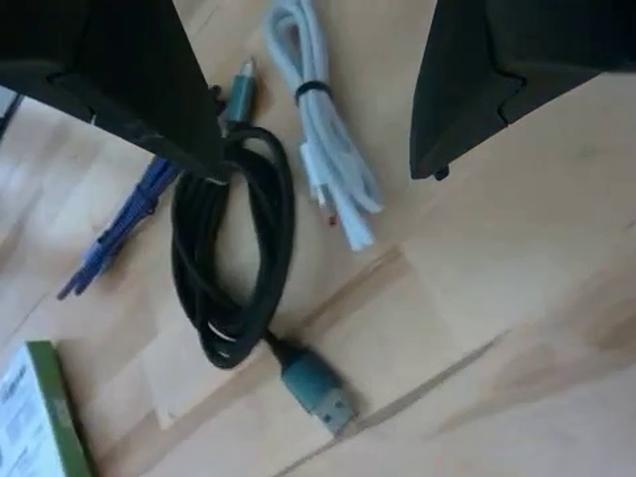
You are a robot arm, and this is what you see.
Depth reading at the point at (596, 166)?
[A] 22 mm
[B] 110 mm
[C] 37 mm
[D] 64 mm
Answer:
[B]
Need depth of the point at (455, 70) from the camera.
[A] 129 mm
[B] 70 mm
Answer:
[B]
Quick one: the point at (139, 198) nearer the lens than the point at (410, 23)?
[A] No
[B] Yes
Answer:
[A]
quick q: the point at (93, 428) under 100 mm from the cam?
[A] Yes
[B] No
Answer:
[B]
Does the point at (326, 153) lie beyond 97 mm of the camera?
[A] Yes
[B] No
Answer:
[A]
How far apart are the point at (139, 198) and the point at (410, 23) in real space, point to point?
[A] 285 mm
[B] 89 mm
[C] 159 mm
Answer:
[C]
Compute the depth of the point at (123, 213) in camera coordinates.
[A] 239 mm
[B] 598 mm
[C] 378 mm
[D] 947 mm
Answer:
[A]
